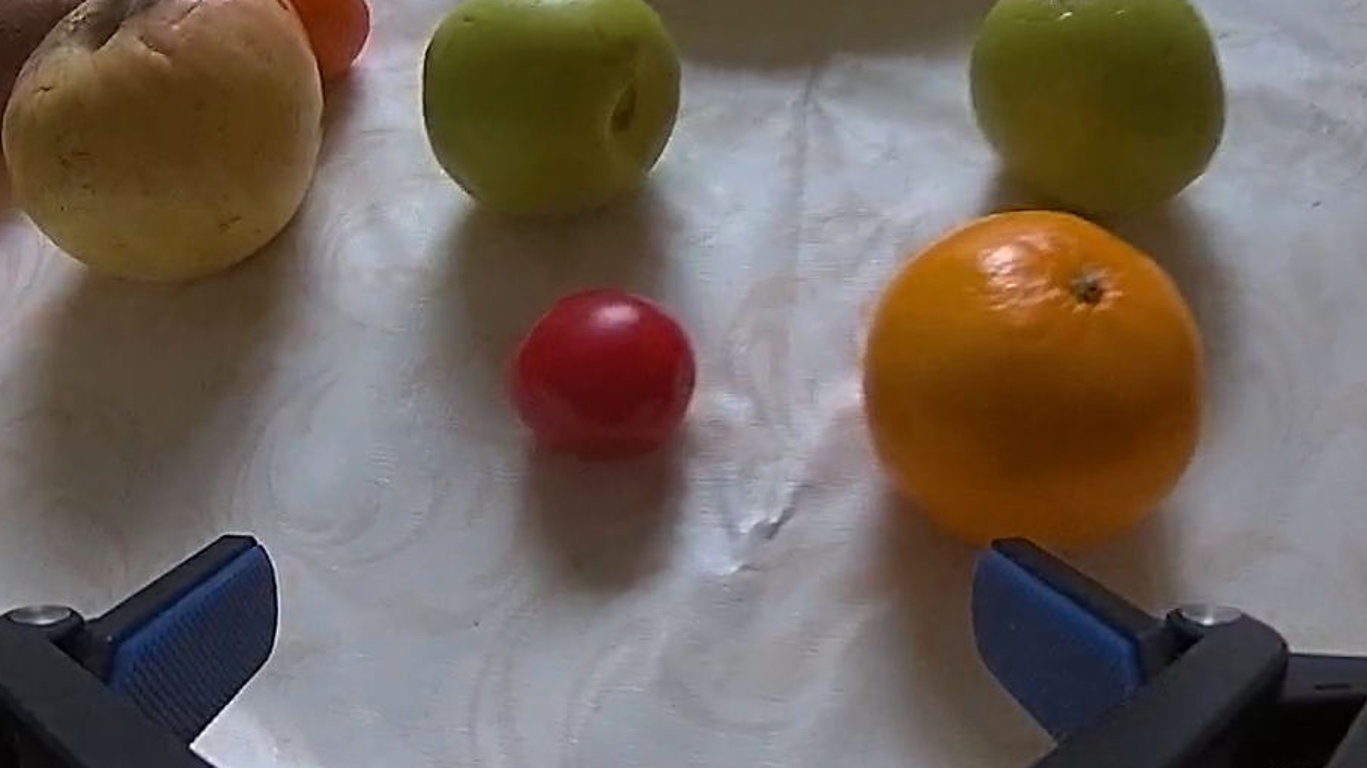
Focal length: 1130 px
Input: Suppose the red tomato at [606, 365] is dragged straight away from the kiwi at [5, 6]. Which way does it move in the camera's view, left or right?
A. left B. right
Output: B
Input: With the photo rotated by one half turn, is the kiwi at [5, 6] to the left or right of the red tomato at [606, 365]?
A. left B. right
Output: B
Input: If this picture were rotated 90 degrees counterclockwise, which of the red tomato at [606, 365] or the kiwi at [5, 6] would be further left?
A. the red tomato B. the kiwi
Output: B
